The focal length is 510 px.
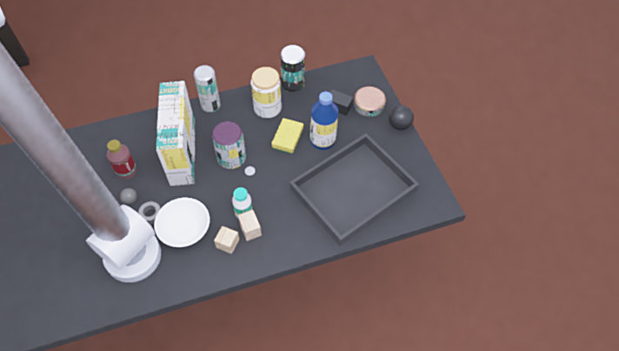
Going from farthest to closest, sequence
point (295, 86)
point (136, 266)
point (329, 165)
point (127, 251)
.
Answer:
point (295, 86) → point (329, 165) → point (136, 266) → point (127, 251)

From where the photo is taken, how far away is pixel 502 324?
6.358 feet

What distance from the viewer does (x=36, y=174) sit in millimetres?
1288

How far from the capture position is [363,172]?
4.297 ft

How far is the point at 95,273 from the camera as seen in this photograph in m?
1.15

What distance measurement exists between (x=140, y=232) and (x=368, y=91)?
0.72m

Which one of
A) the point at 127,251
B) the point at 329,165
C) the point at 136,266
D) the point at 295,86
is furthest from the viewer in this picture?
the point at 295,86

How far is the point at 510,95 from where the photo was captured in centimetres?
255.8

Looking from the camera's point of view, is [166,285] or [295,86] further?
[295,86]

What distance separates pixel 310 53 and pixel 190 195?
5.303 ft

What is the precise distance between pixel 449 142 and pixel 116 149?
5.346 ft

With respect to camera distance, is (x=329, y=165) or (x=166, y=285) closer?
(x=166, y=285)

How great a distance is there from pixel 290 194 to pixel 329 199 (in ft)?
0.32

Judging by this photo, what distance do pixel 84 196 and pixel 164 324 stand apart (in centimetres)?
112.2

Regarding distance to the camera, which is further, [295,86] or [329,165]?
[295,86]

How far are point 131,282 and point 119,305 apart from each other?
0.06 metres

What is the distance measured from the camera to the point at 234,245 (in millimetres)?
1179

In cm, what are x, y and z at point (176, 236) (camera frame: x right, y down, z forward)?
(-31.7, 14.4, 119.8)

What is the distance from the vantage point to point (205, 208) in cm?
120.1

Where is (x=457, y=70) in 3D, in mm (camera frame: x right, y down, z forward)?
(762, -542, 2645)

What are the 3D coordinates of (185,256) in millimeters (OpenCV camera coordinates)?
(-288, 188, 1176)

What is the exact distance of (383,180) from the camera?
4.254ft

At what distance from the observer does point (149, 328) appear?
1.89 metres
